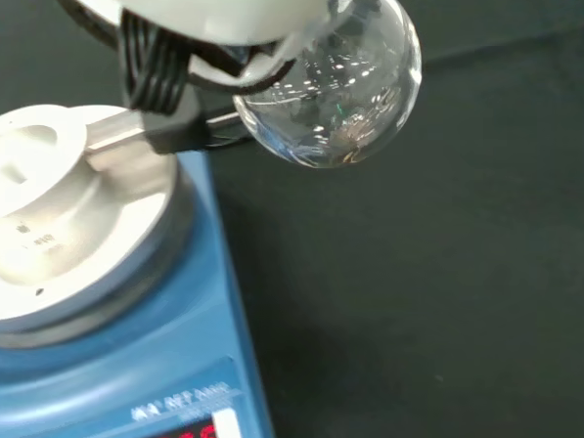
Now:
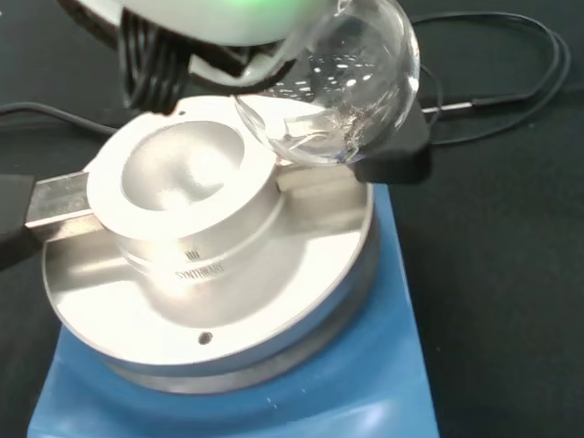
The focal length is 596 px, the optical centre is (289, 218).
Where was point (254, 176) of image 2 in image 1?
[67, 159]
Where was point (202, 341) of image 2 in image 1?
[37, 295]
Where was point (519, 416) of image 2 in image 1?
[327, 327]
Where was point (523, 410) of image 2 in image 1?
[329, 322]
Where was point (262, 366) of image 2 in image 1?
[96, 311]
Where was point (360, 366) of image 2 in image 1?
[179, 299]
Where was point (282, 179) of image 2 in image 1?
[93, 160]
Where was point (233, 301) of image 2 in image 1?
[63, 262]
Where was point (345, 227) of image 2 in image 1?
[153, 192]
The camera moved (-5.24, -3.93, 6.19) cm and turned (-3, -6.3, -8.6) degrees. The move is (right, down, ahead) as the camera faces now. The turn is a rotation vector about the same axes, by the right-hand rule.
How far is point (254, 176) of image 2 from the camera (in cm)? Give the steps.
In image 1: (67, 159)
Lens distortion: small
With the camera's turn undone = (67, 159) rotated by (3, 6.3, 8.6) degrees = (151, 103)
Parallax in x = 151 − 254 = -103 px
Pixels from centre = 151 − 289 = -138 px
Depth = (focal length × move right − pixels from centre × move ahead) / parallax = (596 × (-5.24) − (-138) × 6.19) / (-103) = (-3123.04 − (-854.22)) / (-103) = -2268.82 / (-103) = 22.0 cm
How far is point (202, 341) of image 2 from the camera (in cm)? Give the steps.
In image 1: (37, 295)
Lens distortion: small
With the camera's turn undone = (37, 295) rotated by (3, 6.3, 8.6) degrees = (106, 229)
Parallax in y = 229 − 341 = -112 px
Pixels from centre = 229 − 218 = 11 px
Depth = (focal length × move down − pixels from centre × move ahead) / parallax = (596 × (-3.93) − 11 × 6.19) / (-112) = (-2342.28 − 68.09) / (-112) = -2410.37 / (-112) = 21.5 cm
